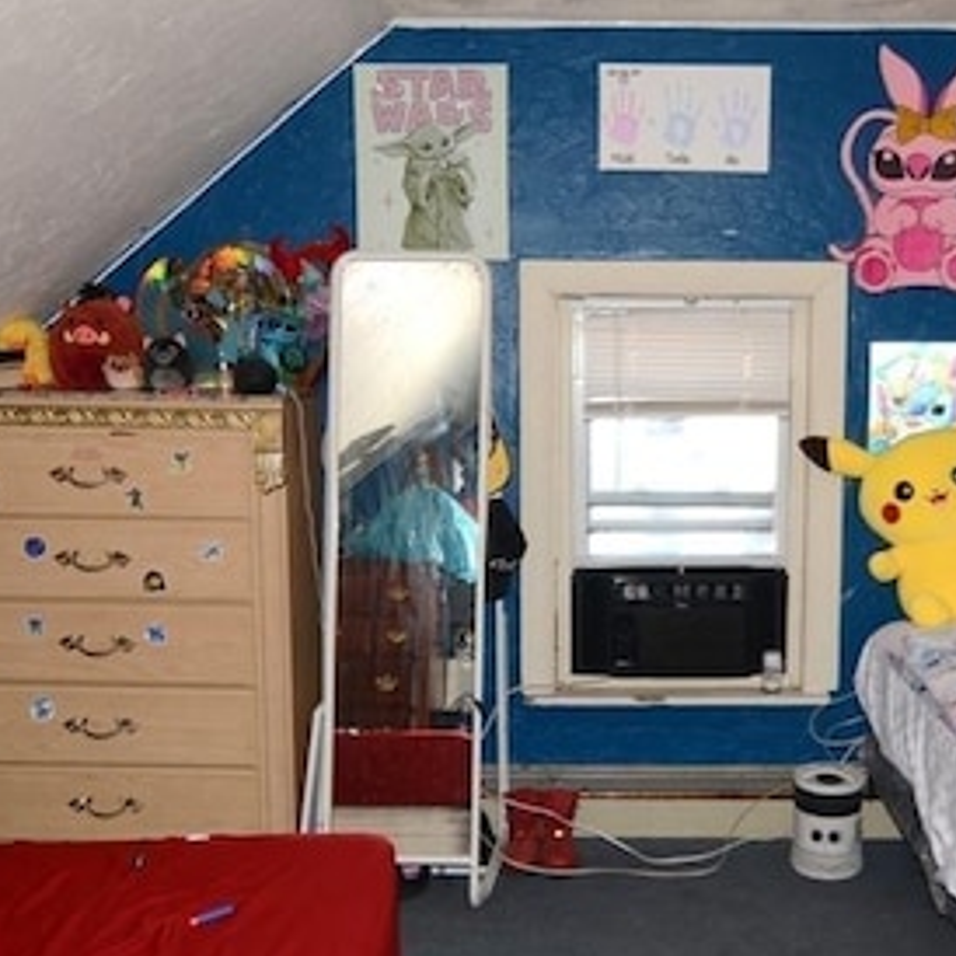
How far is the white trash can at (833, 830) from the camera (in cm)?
350.4
